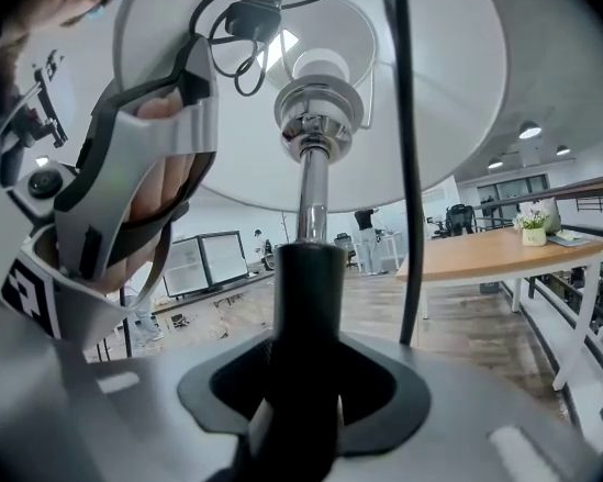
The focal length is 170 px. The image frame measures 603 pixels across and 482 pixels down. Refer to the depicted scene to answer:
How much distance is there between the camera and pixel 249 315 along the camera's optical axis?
251.2 cm

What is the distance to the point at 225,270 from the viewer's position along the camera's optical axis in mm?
1319

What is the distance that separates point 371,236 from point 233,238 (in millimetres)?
2722

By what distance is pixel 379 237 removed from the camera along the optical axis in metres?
3.39

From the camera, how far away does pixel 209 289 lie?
1.21m

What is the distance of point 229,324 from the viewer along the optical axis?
226.8cm

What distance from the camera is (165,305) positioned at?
1033 millimetres

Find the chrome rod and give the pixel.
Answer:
(314, 189)

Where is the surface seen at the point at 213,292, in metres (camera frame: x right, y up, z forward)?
(-0.718, -0.416, 1.231)

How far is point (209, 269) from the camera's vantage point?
1207mm

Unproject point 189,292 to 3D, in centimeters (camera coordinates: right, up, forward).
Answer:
(-94.6, -42.6, 121.3)

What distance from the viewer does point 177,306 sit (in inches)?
40.33
